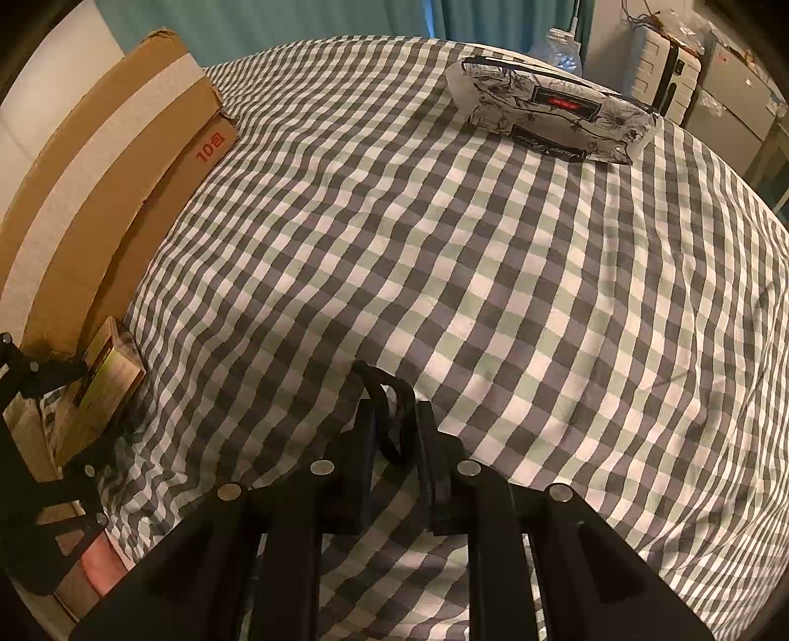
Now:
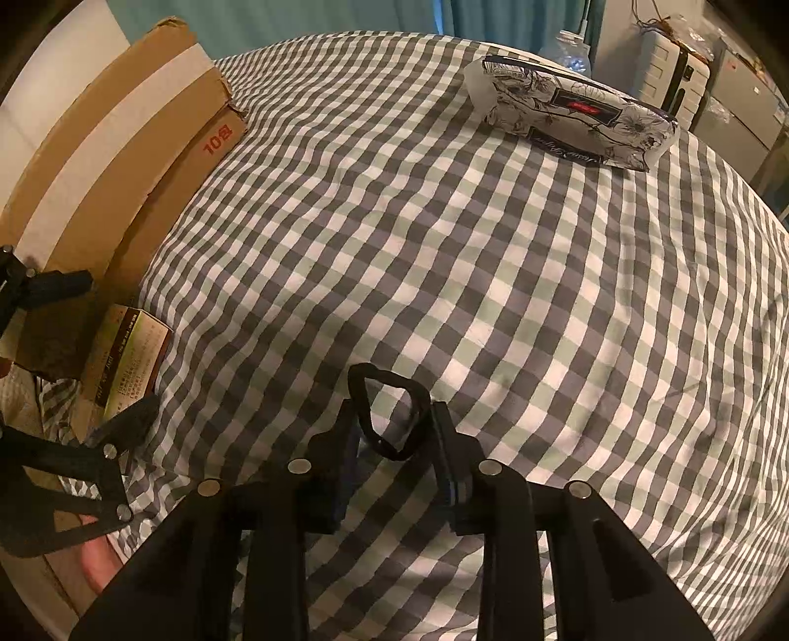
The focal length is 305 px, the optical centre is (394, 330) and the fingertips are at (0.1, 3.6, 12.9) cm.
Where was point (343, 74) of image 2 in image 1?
[331, 79]
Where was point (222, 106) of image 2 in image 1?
[214, 114]
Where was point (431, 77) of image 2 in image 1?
[416, 80]
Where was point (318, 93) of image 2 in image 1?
[307, 99]
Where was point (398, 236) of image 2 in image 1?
[383, 236]
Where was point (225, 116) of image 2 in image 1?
[217, 123]
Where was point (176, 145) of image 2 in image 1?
[170, 152]
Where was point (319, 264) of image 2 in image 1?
[307, 265]
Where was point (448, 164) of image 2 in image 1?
[431, 165]
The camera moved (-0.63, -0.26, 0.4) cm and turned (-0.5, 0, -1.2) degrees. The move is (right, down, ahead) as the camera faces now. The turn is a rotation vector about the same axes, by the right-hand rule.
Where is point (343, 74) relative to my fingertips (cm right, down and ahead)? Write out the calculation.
Match in image 1: (331, 79)
Lens distortion: too large to triangulate
Depth by eye: about 17.7 cm
Right of the camera: about -4.1 cm
Down from the camera: about -20.4 cm
Offset = (right, down, depth) - fingertips = (-4.1, -20.4, 17.7) - (0.1, 3.6, 12.9) = (-4.2, -24.0, 4.8) cm
Would the fingertips close on that exact spot? no
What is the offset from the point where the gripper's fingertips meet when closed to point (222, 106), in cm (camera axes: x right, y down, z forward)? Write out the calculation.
Match in image 1: (214, 114)
Lens distortion: too large to triangulate
Depth by eye: about 14.6 cm
Right of the camera: about -12.2 cm
Down from the camera: about -15.9 cm
Offset = (right, down, depth) - fingertips = (-12.2, -15.9, 14.6) - (0.1, 3.6, 12.9) = (-12.3, -19.5, 1.7) cm
Would the fingertips close on that exact spot? no
